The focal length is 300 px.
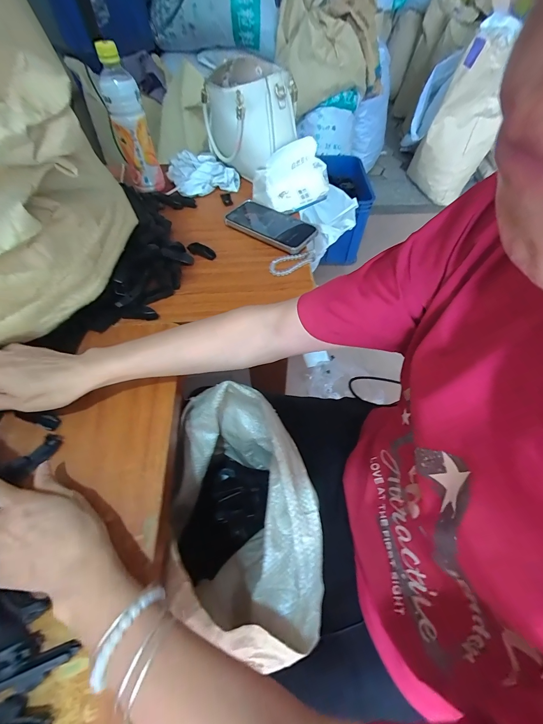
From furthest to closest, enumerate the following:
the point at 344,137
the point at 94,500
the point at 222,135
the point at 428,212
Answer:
the point at 428,212, the point at 344,137, the point at 222,135, the point at 94,500

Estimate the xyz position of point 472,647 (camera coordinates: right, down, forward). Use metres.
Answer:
(0.143, 0.203, 0.212)

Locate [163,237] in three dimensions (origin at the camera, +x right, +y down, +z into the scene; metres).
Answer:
(-0.192, -0.223, 0.532)

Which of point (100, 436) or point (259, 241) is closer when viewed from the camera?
point (100, 436)

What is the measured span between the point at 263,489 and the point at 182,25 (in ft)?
5.439

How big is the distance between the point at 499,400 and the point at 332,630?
14.44 inches

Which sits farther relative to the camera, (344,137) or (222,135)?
(344,137)

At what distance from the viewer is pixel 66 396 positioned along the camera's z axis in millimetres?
316

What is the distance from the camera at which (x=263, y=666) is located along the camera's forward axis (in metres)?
0.277

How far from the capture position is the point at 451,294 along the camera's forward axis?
7.86 inches

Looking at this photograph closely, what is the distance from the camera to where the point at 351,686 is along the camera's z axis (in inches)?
12.49

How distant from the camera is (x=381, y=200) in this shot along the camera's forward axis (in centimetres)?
170.9

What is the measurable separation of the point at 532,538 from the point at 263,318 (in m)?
0.260

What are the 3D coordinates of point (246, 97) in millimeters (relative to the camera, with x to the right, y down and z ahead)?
(-43, -459, 517)

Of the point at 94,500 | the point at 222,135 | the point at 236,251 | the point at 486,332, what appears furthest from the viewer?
the point at 222,135

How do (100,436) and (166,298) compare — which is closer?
(100,436)

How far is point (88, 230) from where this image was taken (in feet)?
1.180

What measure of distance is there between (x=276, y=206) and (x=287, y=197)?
0.029m

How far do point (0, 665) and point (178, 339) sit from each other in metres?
0.295

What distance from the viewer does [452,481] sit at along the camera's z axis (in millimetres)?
201

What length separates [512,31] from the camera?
1270mm

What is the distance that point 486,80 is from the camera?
50.34 inches

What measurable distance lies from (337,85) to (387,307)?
1.590m
